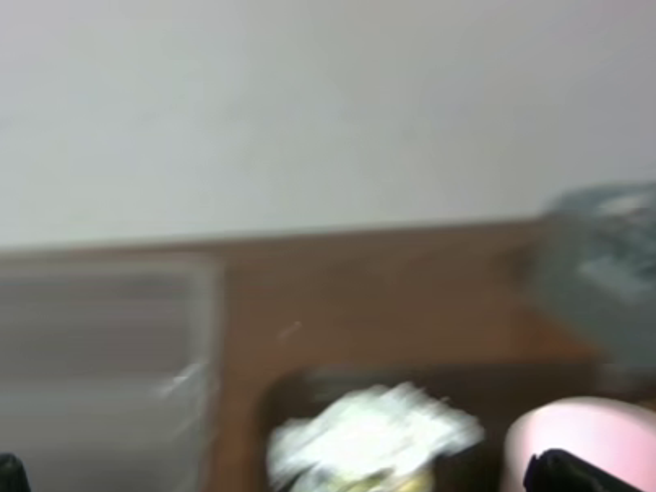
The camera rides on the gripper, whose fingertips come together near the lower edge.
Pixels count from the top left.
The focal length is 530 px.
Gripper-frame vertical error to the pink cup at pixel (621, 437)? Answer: Down 9.2 centimetres
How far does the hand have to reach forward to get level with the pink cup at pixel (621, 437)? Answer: 11.4 centimetres
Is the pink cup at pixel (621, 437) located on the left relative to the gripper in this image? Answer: No
